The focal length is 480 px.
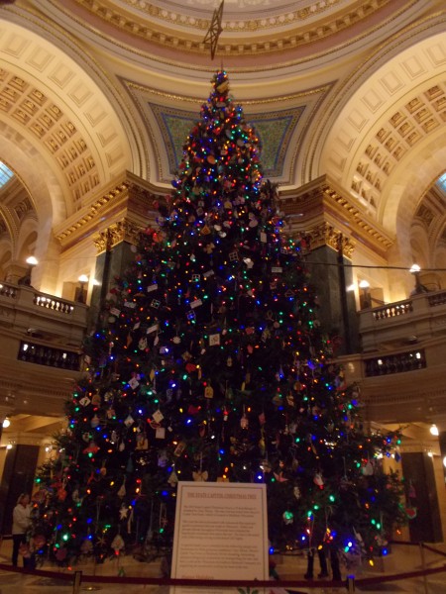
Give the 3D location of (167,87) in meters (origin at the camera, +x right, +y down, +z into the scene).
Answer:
(-2.15, -8.06, 18.41)

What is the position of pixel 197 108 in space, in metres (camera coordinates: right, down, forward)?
(-0.98, -7.33, 18.56)

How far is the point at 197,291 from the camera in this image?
634 cm

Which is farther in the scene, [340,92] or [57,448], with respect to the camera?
[340,92]

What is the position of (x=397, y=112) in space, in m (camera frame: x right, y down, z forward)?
(6.70, -7.08, 18.33)

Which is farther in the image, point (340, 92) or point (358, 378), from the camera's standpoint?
point (340, 92)

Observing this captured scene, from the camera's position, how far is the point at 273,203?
282 inches

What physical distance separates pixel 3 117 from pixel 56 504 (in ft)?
59.7

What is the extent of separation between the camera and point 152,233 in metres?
7.03

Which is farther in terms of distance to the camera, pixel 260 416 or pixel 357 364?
pixel 357 364

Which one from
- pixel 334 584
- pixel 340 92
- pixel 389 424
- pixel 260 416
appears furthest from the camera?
pixel 340 92

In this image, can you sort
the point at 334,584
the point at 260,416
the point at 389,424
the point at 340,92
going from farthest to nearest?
the point at 340,92 → the point at 389,424 → the point at 260,416 → the point at 334,584

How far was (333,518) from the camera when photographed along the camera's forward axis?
5164mm

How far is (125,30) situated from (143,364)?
1639cm

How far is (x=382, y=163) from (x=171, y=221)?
50.5 feet

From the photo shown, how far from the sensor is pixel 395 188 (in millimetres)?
19969

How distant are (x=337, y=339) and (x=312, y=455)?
1.72 m

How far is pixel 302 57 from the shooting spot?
18.2m

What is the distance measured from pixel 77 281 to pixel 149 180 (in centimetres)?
471

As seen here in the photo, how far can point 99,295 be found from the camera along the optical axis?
15.7 m

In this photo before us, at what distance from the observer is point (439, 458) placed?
13.1 m

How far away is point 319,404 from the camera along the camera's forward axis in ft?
19.0

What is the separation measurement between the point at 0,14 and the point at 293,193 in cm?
1100
